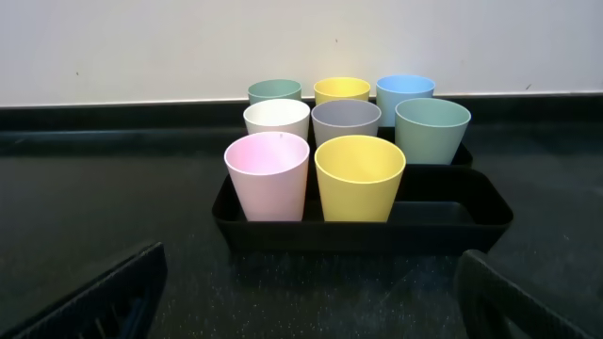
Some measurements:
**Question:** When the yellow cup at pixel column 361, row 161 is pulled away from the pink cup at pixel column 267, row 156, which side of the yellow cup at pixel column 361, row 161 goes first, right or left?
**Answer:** right

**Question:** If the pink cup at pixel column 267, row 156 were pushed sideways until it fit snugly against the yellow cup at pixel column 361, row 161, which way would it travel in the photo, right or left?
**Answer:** right

